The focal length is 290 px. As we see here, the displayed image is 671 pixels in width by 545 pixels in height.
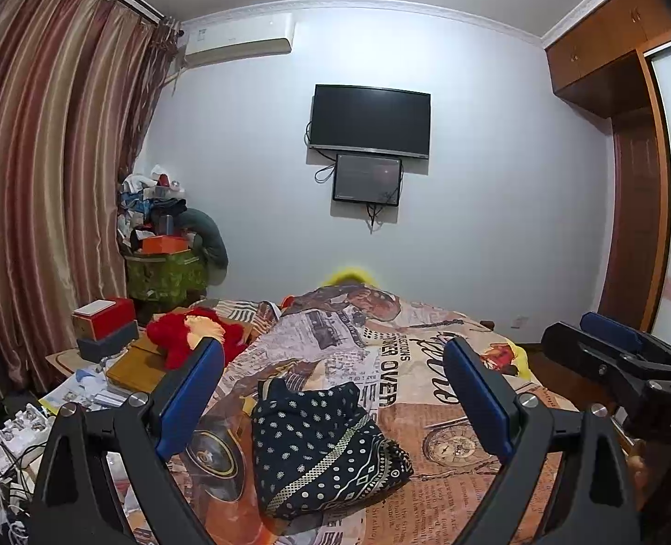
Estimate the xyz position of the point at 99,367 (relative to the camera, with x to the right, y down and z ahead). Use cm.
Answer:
(-75.4, 31.5, 64.3)

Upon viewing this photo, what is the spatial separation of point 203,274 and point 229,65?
152.5cm

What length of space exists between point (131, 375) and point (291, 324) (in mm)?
510

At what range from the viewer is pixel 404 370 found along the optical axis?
0.617 metres

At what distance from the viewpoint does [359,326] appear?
2.937ft

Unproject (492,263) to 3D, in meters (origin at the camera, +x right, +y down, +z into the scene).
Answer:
(1.052, -0.054, 1.700)

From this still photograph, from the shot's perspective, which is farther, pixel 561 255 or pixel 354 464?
pixel 561 255

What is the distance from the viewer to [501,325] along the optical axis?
70.44 inches

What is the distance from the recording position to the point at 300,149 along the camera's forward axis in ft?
5.428

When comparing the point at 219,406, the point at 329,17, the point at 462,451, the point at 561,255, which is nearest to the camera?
the point at 462,451

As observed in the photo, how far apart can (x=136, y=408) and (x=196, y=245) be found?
1.784 metres

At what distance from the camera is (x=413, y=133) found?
1.510 m

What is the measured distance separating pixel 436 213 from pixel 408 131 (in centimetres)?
53.4

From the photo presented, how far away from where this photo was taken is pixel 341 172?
5.237 feet

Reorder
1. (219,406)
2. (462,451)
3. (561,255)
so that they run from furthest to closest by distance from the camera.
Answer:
(561,255) → (219,406) → (462,451)

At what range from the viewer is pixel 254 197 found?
174.0 centimetres

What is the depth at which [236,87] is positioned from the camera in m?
1.585

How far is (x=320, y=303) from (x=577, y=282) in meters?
2.082

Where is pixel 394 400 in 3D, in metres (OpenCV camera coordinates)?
(0.126, 0.272, 0.555)

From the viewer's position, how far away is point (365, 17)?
1389 millimetres

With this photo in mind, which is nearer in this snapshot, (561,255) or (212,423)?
(212,423)

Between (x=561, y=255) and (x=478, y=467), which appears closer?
(x=478, y=467)

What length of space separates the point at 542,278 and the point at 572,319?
565 mm
